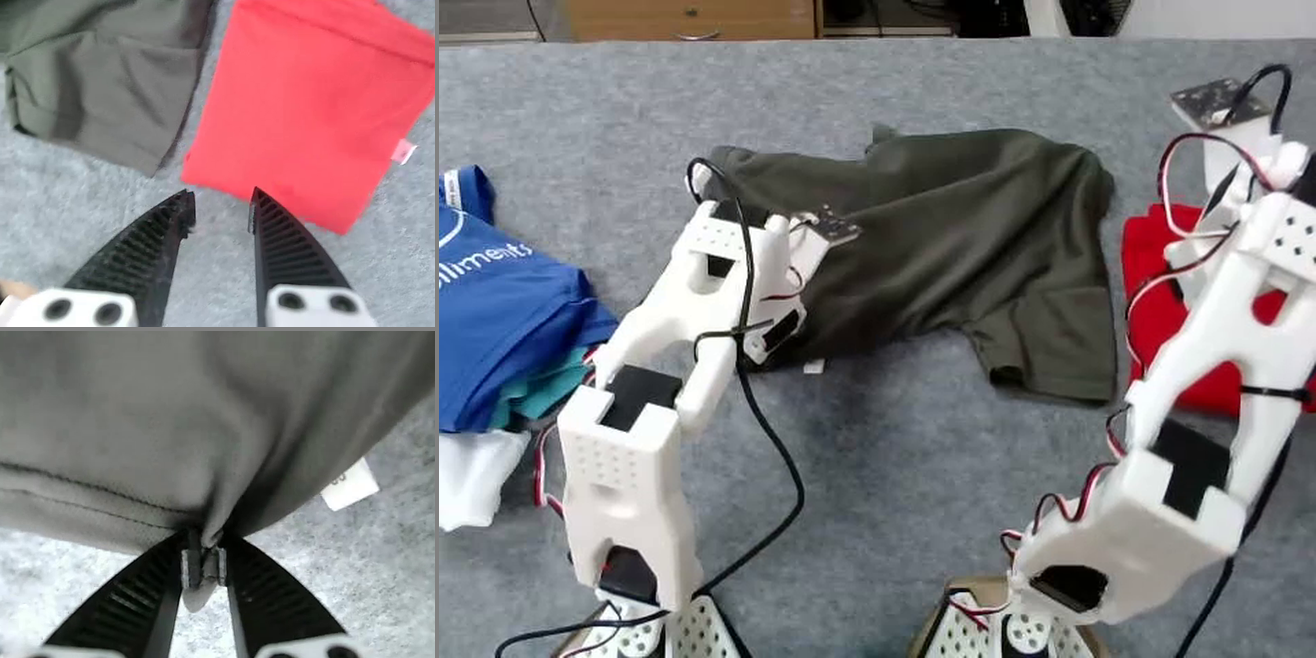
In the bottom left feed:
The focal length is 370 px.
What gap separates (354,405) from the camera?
0.100 meters

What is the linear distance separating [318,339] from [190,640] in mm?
125

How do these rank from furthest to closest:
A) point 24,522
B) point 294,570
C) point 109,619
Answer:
point 294,570, point 24,522, point 109,619

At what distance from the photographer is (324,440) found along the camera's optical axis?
106mm

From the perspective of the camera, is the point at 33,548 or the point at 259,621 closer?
the point at 259,621

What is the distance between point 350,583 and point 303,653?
0.081m

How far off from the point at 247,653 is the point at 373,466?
0.071 metres

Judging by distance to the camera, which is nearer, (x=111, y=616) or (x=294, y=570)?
(x=111, y=616)

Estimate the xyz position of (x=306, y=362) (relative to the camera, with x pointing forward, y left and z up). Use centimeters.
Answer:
(9.6, -2.3, 3.4)

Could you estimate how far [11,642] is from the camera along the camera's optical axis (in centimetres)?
14.8

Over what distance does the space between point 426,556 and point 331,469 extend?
0.218 ft

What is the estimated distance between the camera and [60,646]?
7.9 cm

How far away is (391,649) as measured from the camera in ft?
0.589

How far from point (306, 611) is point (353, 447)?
1.86 inches

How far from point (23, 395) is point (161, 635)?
69 millimetres

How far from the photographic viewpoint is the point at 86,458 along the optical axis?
10.5 centimetres

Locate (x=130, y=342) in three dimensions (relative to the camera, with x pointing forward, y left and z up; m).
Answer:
(0.090, 0.021, 0.037)

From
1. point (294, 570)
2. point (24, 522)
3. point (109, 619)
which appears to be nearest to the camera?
point (109, 619)

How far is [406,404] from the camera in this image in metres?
0.102

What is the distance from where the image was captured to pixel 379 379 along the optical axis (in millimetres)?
97

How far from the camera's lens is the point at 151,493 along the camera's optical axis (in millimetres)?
112

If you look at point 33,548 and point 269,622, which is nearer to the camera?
point 269,622

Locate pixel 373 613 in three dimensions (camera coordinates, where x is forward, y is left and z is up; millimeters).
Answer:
(163, -66, -51)
